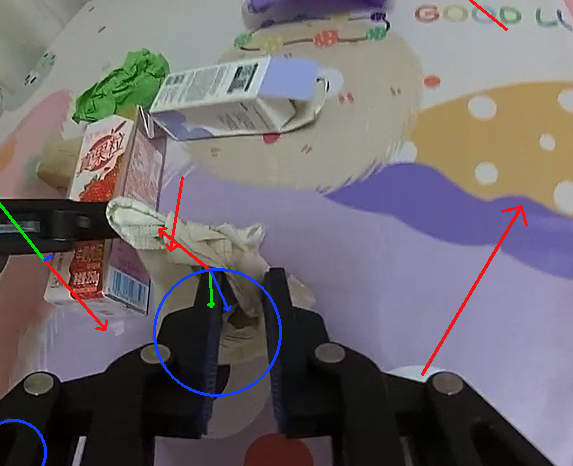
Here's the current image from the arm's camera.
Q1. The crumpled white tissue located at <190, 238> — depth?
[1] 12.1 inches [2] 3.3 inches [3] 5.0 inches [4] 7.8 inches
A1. [3]

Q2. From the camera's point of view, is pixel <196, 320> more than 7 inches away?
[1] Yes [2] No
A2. [2]

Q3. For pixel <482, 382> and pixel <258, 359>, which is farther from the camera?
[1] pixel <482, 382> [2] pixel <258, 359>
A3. [2]

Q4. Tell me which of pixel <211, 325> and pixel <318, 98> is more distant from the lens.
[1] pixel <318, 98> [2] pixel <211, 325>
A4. [1]

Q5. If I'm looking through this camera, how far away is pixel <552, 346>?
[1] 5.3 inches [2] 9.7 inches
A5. [1]

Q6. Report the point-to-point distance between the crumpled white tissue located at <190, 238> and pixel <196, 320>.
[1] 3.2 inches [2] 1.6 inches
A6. [2]

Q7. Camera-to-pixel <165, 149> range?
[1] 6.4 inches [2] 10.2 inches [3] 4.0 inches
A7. [2]

